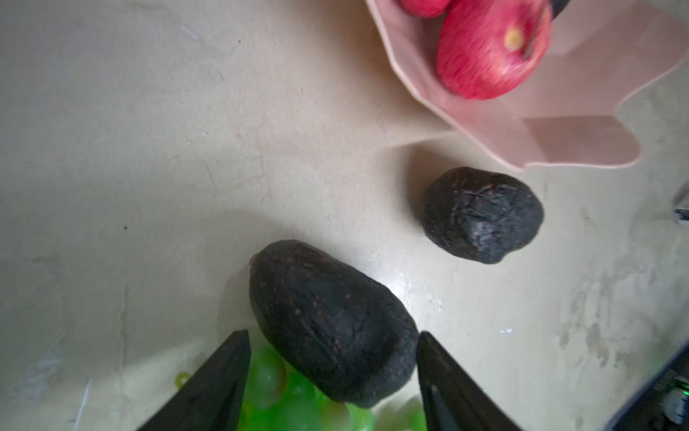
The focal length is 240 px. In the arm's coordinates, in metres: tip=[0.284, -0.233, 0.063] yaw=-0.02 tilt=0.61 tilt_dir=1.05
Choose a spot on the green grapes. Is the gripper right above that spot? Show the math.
Green grapes: at (295, 410)
Going straight down, the gripper lands at: (328, 345)
Gap right in the image ≈ -0.013 m
Gap up in the image ≈ -0.021 m
Image right, in the arm's axes = (cos(yaw), sin(yaw)) = (cos(-0.02), sin(-0.02)) = (1.000, -0.020)
Image up, in the arm's axes = (-sin(yaw), cos(yaw)) = (0.020, 1.000)
Move = gap right × image right + gap up × image up = -0.013 × (1.000, -0.020) + (-0.021) × (0.020, 1.000) = (-0.013, -0.021) m
Target = tip + move = (0.284, -0.233) + (-0.013, -0.021) = (0.271, -0.254) m
Distance to move = √((-0.013)² + (-0.021)²) = 0.025 m
Lined up (within 0.02 m)? 0.025 ≥ 0.02, so no
